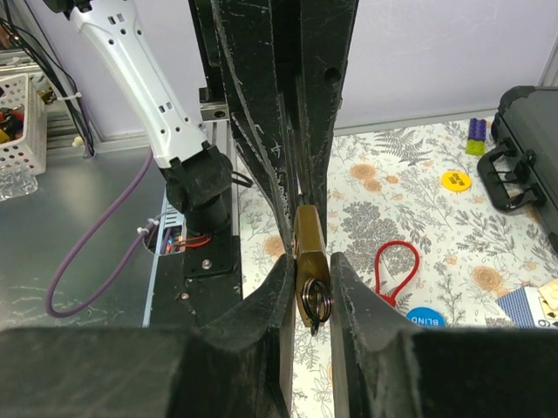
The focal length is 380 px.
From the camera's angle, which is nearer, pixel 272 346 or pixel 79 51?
pixel 272 346

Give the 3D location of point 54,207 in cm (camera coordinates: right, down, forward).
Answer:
(-38.9, -0.2, 69.5)

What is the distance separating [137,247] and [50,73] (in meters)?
0.37

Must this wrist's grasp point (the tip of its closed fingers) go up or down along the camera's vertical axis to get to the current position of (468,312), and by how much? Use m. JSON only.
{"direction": "down", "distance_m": 0.113}

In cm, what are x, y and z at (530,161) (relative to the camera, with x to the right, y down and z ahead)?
(39.6, -7.5, 55.5)

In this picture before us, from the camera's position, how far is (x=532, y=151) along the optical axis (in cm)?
55.0

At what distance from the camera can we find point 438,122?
76.4 centimetres

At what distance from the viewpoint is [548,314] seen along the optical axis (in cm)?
44.2

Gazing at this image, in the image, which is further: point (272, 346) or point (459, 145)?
point (459, 145)

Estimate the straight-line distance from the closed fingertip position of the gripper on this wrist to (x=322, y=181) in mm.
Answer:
39

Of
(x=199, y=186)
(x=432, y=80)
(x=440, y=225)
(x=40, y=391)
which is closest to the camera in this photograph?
(x=40, y=391)

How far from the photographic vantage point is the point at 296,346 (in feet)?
1.52

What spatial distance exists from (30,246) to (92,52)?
0.36 metres

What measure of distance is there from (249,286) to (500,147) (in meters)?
0.48

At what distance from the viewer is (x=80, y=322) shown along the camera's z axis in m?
0.52

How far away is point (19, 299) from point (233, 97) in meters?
0.54

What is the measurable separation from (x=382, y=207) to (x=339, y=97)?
0.47 metres

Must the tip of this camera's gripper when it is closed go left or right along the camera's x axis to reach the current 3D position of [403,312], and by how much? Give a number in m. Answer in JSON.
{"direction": "right", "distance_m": 0.147}

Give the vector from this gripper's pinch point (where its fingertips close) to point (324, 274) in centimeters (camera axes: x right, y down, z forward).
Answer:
(0.1, 0.2, -2.4)

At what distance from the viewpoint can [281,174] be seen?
16.6 cm

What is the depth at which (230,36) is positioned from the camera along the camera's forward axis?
14.2 centimetres

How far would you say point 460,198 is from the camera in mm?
602

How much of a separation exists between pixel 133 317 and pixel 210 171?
218 mm

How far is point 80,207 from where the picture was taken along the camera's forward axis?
68.8 centimetres

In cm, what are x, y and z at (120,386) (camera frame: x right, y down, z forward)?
(-1.3, 1.5, 3.2)

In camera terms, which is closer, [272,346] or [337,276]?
[272,346]

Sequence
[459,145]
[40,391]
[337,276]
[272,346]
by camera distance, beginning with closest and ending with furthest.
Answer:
[40,391], [272,346], [337,276], [459,145]
